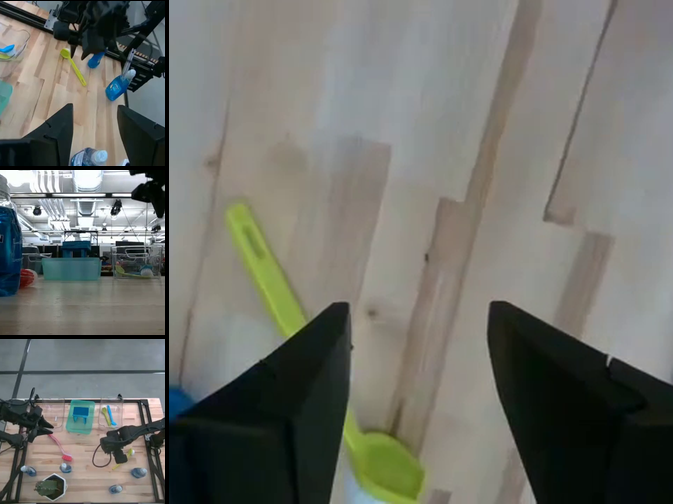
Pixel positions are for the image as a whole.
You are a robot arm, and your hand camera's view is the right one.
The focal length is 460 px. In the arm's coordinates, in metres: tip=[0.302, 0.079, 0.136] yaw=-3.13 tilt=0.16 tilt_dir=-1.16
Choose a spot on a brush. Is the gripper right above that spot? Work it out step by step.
Brush: pixel (282, 317)
Spot straight below the gripper: (422, 226)
Offset right in the picture ≈ -0.076 m
Offset up in the picture ≈ -0.048 m
Picture right, in the arm's axes = (cos(yaw), sin(yaw)) = (cos(-3.13), sin(-3.13)) = (-1.000, -0.012)
Picture up, in the arm's axes = (-sin(yaw), cos(yaw)) = (0.012, -1.000)
Move = offset right * picture right + offset up * picture up = -0.076 * (-1.000, -0.012) + (-0.048) * (0.012, -1.000) = (0.075, 0.049) m
Target = tip + move = (0.302, 0.079) + (0.075, 0.049) = (0.377, 0.128) m
Length of the move = sqrt(0.075^2 + 0.049^2) = 0.090 m
Lined up (within 0.02 m)? 0.090 >= 0.02, so no
